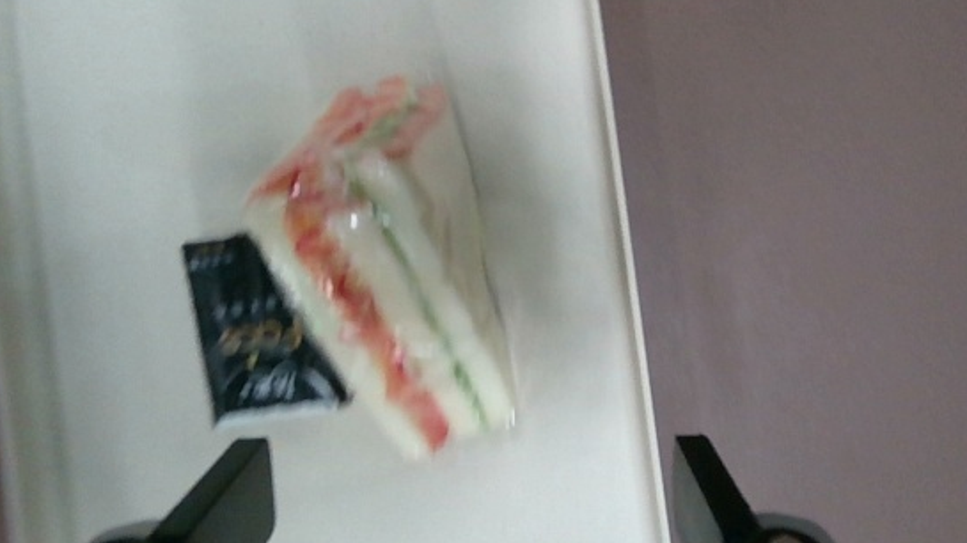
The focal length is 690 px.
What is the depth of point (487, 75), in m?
0.284
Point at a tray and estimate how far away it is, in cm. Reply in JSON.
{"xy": [109, 11], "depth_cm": 29.0}
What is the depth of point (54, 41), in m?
0.290
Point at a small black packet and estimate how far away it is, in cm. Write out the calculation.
Position in the image: (258, 323)
Endpoints: (247, 234), (281, 410)
Size in pixels = sqrt((281 - 247)**2 + (410 - 234)**2) = 179 px
Actual size ~ 6.8 cm
Depth = focal length * actual size / size in pixels = 690 * 6.8 / 179 = 26.2 cm
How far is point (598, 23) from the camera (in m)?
0.277
